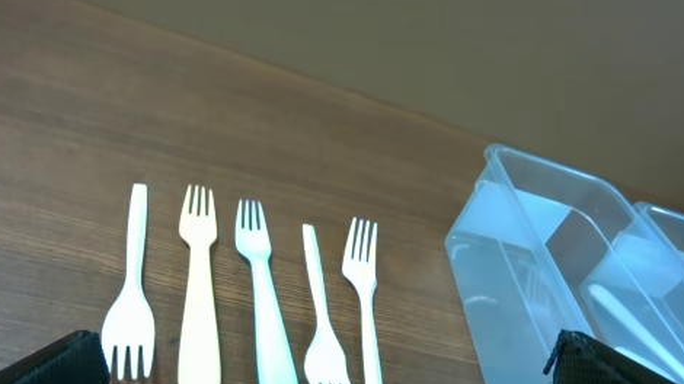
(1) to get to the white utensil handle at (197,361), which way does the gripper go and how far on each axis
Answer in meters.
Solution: 0.073 m to the left, 0.124 m down, 0.116 m forward
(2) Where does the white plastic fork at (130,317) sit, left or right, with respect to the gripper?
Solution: left
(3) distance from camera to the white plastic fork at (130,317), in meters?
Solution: approx. 0.259 m
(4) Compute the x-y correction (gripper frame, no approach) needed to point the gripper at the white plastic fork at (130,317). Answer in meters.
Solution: 0.111 m to the left, 0.106 m down
